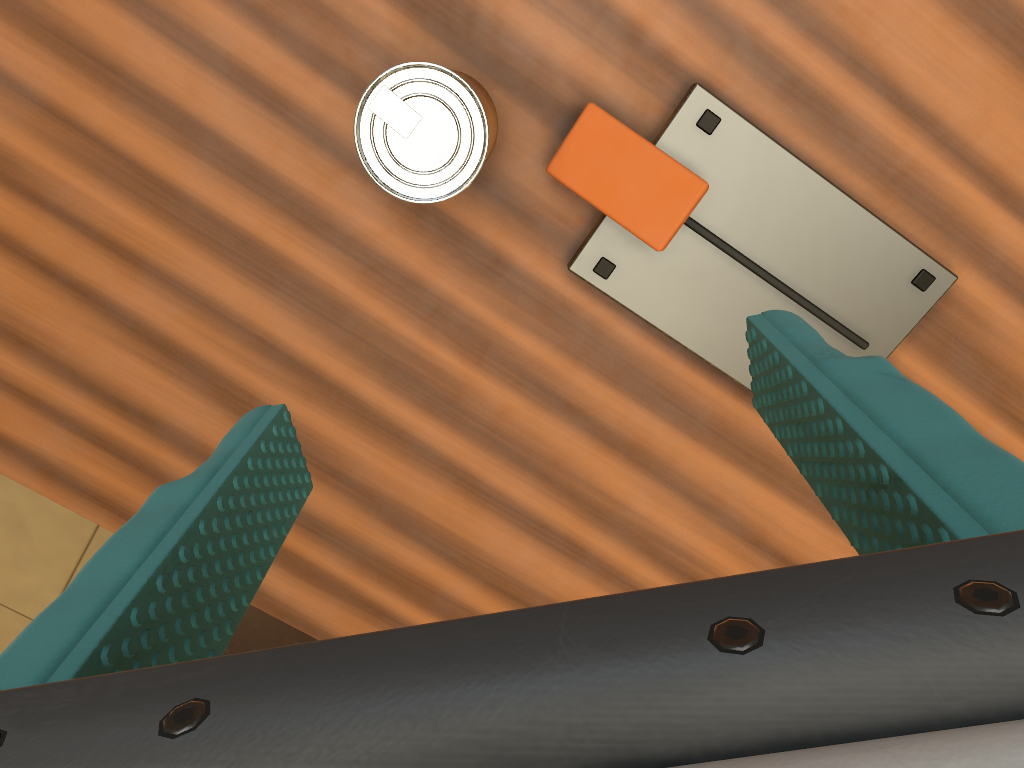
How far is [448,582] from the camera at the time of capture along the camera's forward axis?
61.5cm

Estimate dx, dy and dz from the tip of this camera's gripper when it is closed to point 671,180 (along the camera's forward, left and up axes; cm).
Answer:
(27.4, -9.4, 12.8)

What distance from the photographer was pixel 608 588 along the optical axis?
0.61 metres

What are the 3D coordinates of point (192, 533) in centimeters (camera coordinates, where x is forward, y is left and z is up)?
(13.4, 5.6, -2.6)

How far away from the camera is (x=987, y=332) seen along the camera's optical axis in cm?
53.2

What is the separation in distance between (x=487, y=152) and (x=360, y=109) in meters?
0.07

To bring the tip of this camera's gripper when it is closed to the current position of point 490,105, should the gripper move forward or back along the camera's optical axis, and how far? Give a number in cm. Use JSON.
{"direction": "forward", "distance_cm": 26.8}

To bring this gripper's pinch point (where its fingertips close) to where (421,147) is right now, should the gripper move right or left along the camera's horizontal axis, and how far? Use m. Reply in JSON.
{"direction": "left", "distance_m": 0.047}

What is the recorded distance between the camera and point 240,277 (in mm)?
529

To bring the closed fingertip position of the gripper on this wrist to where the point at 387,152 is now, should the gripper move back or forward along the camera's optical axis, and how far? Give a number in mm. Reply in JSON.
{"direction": "forward", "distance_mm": 200}

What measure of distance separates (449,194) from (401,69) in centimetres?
6.3

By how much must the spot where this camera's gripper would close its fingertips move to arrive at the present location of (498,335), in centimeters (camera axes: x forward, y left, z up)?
(35.5, 1.1, 4.0)

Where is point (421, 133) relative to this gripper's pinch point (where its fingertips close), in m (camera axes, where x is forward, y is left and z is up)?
(0.197, 0.047, 0.131)

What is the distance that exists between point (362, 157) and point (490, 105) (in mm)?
107

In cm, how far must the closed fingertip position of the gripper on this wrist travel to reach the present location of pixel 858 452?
8.7

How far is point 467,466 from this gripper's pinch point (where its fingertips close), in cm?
39.7

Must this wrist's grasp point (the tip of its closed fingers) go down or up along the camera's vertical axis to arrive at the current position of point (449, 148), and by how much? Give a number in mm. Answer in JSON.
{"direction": "up", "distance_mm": 124}

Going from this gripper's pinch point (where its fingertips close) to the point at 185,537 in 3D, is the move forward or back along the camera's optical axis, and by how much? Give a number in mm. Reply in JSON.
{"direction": "back", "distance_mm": 54}

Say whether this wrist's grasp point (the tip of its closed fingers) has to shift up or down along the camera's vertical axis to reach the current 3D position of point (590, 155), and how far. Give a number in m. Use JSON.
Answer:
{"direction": "up", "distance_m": 0.146}

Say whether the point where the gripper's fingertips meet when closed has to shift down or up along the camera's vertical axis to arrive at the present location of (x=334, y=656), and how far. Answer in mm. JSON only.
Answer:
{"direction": "down", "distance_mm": 21}
